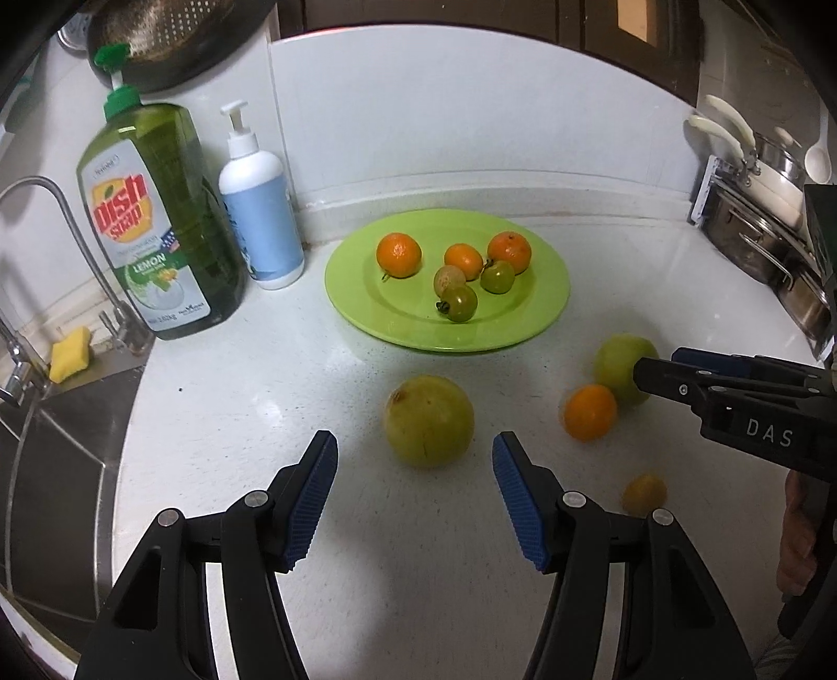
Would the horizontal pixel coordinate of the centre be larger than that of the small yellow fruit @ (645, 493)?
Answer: no
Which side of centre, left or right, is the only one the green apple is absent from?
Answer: left
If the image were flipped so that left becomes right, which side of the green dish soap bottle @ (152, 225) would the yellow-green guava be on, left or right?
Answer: left
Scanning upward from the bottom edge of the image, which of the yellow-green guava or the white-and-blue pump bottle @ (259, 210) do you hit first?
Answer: the yellow-green guava
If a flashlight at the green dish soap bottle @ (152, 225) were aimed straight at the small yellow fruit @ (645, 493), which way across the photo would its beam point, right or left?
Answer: right
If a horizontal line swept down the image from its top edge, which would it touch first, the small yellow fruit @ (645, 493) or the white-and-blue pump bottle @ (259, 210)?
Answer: the white-and-blue pump bottle
